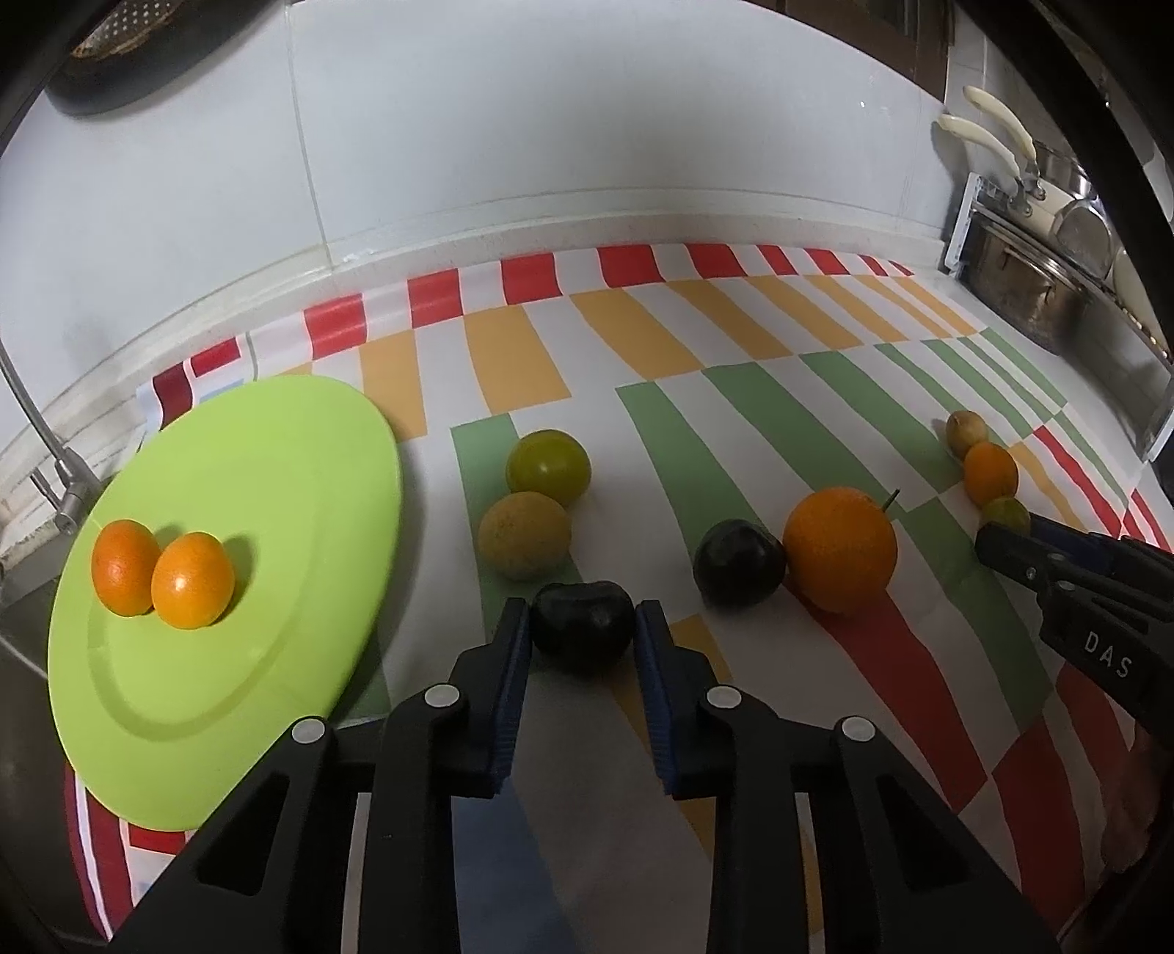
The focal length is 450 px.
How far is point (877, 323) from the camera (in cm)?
27.2
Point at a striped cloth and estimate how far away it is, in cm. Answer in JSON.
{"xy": [719, 382], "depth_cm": 21.1}
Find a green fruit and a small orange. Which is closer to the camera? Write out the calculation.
Green fruit: at (548, 461), depth ~ 15.0 cm
Small orange: at (205, 594), depth ~ 11.3 cm
Compare the depths: 11.3 < 15.0
Closer: small orange
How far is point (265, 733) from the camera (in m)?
0.092
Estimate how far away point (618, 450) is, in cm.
18.1
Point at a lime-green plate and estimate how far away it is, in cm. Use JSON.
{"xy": [287, 468], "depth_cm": 16.7}
